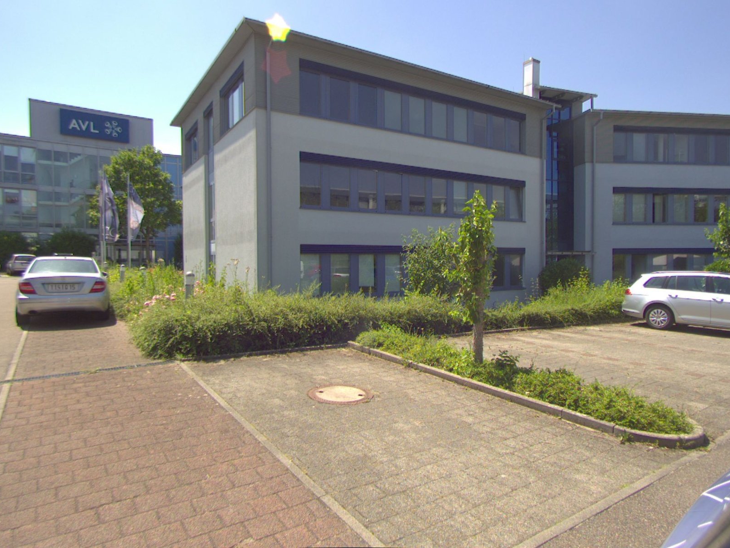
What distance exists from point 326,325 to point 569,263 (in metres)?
16.2

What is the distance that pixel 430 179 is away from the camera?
19421 millimetres

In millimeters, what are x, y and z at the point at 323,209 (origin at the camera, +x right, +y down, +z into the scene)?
(-1527, -2264, 16549)

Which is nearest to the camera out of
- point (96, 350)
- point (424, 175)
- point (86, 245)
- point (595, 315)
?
point (96, 350)

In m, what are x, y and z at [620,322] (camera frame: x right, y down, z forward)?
(6.88, 1.26, 12.43)

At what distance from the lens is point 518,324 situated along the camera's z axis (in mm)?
10809

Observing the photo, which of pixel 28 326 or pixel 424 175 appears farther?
pixel 424 175

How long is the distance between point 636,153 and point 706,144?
4377mm

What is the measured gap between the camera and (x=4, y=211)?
125 feet

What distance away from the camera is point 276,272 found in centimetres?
1562

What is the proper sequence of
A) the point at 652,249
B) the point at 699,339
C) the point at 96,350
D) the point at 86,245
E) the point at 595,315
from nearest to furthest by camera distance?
the point at 96,350, the point at 699,339, the point at 595,315, the point at 652,249, the point at 86,245

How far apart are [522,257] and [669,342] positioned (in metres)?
13.5

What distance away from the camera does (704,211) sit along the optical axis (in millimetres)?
29520

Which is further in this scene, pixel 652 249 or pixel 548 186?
pixel 652 249

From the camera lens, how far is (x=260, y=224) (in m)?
15.3

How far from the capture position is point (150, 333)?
6.78 meters

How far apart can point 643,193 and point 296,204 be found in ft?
65.4

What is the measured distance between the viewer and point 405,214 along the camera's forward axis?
1855 centimetres

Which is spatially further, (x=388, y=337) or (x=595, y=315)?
(x=595, y=315)

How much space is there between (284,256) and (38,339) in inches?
340

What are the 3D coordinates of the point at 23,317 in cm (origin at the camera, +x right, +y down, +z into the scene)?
(-725, 89, 945)

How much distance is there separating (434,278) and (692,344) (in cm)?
558

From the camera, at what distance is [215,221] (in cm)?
1991
